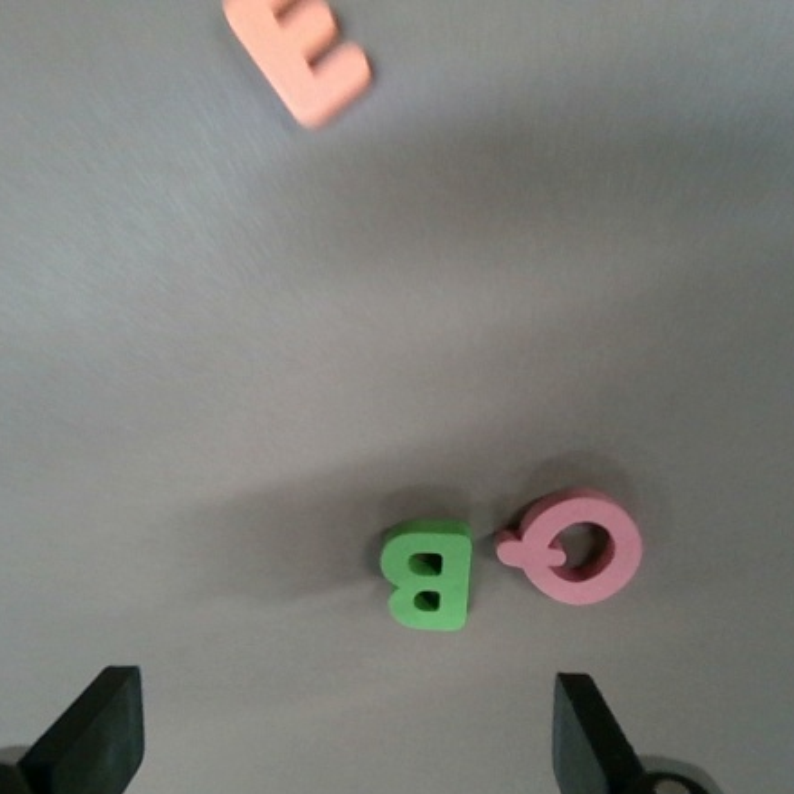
Given the wrist camera frame, should the end effector be moved up or down to point directly at the orange letter seen at [284, 35]?

up

Which way is the orange letter seen at [284, 35] from the gripper, left or right?

left

